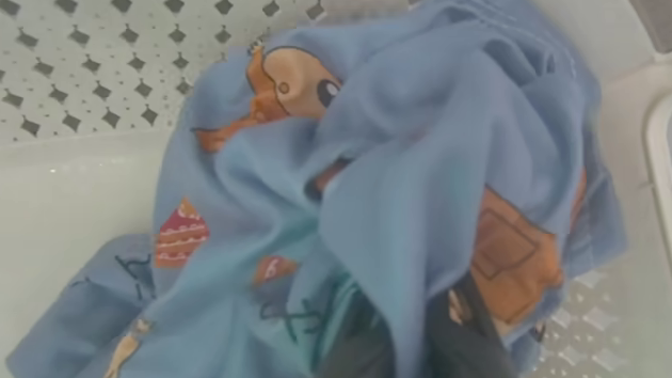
Please tell me the depth of the spot at (91, 101) as seen from the camera.
A) 10.3 cm
B) 33.8 cm
C) 5.7 cm
D) 18.7 cm
D
What's the z-distance of the spot at (76, 138) from the camera?
A) 20.7 cm
B) 84.2 cm
C) 170.1 cm
D) 41.7 cm
A
Tell me the distance from the viewpoint to the spot at (8, 306).
A) 38.6 cm
B) 22.3 cm
B
Depth to the spot at (651, 72), please.
A) 5.7 cm
B) 1.3 cm
C) 2.7 cm
D) 11.9 cm
D
depth check: the spot at (666, 66) vs the basket at (18, 35), which is farther
A) the spot at (666, 66)
B) the basket at (18, 35)
B
